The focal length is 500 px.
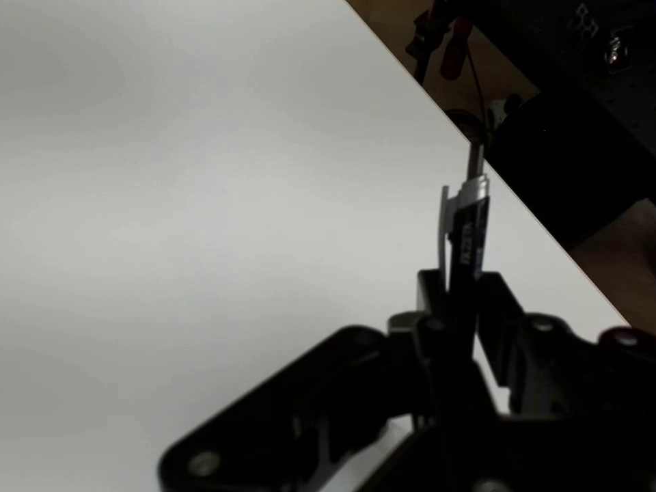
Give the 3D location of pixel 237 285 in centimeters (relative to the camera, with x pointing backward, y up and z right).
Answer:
(-41.6, -3.3, -7.3)

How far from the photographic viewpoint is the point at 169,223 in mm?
434

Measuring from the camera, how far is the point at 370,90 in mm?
481

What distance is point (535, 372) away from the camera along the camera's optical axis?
0.108 metres

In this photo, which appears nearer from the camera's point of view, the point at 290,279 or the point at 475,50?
the point at 290,279

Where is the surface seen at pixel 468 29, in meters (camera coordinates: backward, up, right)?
(-0.596, 0.262, 0.170)

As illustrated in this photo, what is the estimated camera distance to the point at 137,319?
0.406 metres

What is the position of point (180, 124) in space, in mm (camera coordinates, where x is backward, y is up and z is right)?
(-467, 109, -132)

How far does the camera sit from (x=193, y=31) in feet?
1.644

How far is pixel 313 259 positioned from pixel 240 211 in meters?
0.076

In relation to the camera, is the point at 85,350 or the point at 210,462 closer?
the point at 210,462

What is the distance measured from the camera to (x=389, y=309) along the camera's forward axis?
0.410 m

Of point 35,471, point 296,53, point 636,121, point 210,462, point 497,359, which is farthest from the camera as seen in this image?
point 296,53

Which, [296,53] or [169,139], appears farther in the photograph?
[296,53]

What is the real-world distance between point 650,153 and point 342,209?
10.70 inches

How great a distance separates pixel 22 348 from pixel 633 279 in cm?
129.6

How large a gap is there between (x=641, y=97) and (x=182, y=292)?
433mm

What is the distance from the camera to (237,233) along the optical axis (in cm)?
43.2

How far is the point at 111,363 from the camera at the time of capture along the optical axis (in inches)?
15.53

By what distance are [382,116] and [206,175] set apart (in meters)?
0.170

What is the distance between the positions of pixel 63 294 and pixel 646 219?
4.480ft

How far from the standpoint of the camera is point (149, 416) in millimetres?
381

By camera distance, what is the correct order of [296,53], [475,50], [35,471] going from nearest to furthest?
1. [35,471]
2. [296,53]
3. [475,50]
